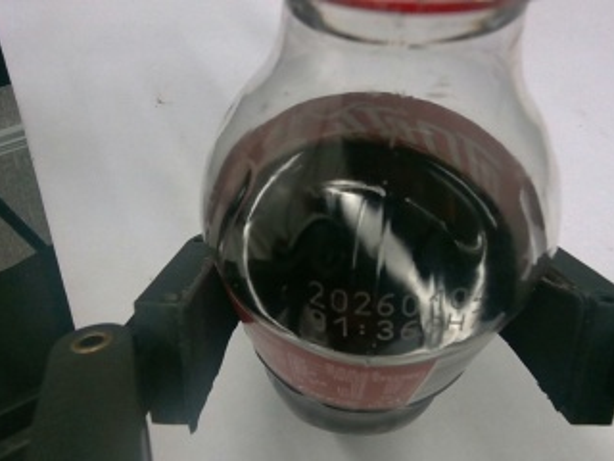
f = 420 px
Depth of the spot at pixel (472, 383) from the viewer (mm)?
167
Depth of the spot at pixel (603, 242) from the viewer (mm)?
200
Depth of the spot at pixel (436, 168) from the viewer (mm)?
64
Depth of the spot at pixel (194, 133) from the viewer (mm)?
256
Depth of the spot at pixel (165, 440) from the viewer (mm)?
163
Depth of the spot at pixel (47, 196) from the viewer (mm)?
233
